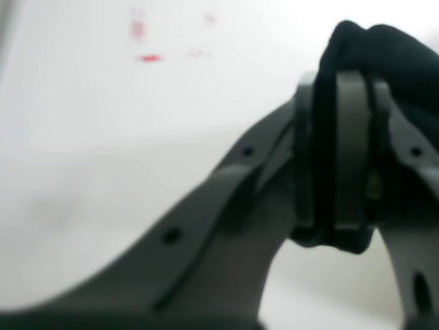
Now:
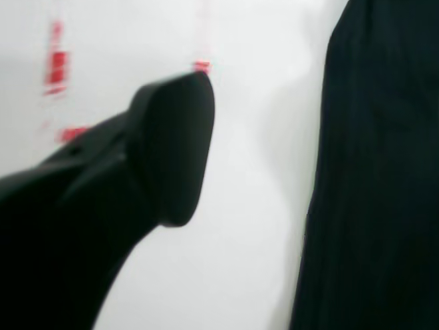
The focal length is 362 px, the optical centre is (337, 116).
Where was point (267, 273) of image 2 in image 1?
[247, 113]
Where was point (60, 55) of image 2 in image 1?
[140, 24]
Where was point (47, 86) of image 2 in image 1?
[135, 39]
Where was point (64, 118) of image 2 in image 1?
[138, 54]
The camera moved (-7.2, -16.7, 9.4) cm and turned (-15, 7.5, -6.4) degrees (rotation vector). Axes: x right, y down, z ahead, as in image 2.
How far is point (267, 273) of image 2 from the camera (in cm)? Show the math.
In image 1: (247, 113)
Lens distortion: small
With the camera's turn undone = (247, 113) rotated by (15, -7.5, 6.4) degrees = (196, 0)
Parallax in y = 0 - 273 = -273 px
Pixels from centre = 0 - 116 = -116 px
Depth = (focal length · move down - pixels from centre · move ahead) / parallax = (362 · (-16.7) - (-116) · 9.4) / (-273) = (-6045.4 - (-1090.4)) / (-273) = -4955 / (-273) = 18.2 cm
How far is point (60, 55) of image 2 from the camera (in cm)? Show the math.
In image 1: (140, 24)
Lens distortion: small
With the camera's turn undone = (140, 24) rotated by (15, -7.5, 6.4) degrees = (63, -132)
Parallax in y = -132 - 55 = -187 px
Pixels from centre = -132 - 116 = -248 px
Depth = (focal length · move down - pixels from centre · move ahead) / parallax = (362 · (-16.7) - (-248) · 9.4) / (-187) = (-6045.4 - (-2331.2)) / (-187) = -3714.2 / (-187) = 19.9 cm
